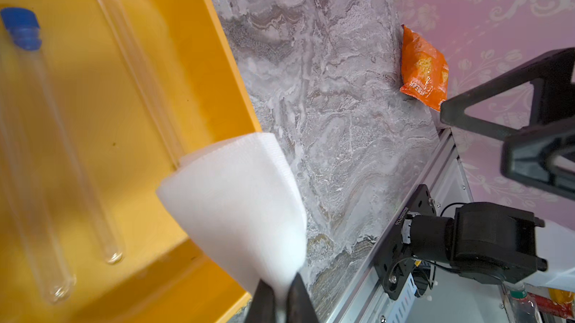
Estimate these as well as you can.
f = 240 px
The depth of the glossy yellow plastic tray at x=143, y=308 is 168 millimeters.
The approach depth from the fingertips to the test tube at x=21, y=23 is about 102 millimeters.
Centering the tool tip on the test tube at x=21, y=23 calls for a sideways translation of 159 millimeters to the left.
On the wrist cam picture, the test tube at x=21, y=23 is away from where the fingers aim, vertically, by 84 millimeters up.
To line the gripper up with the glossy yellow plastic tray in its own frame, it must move 82 millimeters down.
